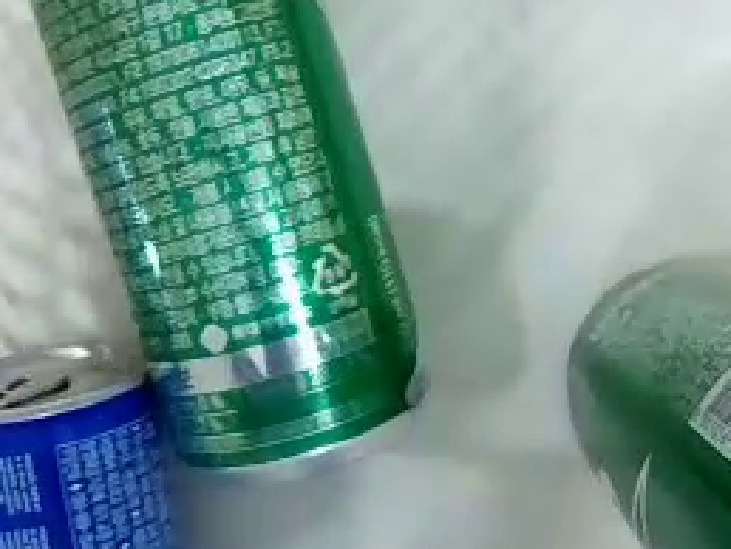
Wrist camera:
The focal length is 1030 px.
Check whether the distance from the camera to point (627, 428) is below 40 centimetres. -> Yes
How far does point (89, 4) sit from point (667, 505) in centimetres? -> My estimate is 12.1 centimetres.
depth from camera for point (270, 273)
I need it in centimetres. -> Its depth is about 17.0 centimetres.
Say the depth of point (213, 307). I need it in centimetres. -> Roughly 17.1 centimetres.
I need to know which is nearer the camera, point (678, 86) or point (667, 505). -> It's point (667, 505).
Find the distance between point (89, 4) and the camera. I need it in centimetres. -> The depth is 16.6 centimetres.
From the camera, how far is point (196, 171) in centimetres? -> Somewhere near 16.8 centimetres.
